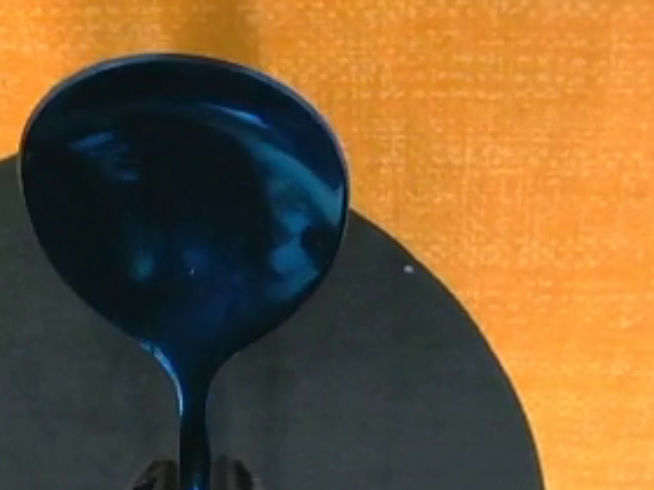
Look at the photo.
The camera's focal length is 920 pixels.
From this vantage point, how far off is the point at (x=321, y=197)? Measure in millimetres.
132
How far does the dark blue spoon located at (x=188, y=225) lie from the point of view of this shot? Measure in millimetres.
129
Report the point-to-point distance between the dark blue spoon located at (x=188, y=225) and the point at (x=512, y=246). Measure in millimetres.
55
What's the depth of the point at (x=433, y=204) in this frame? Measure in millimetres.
149
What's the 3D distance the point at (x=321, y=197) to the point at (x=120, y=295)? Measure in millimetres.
32
